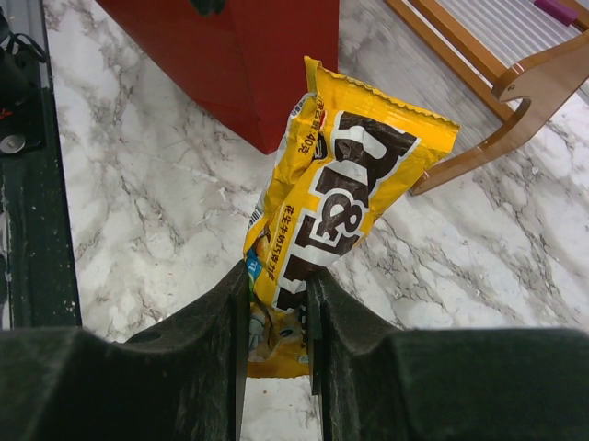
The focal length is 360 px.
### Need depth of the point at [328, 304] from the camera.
94 mm

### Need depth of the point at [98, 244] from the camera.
401 mm

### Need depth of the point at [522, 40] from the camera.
334 mm

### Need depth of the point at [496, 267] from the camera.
399 mm

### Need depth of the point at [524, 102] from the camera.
363 mm

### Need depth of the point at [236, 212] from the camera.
422 mm

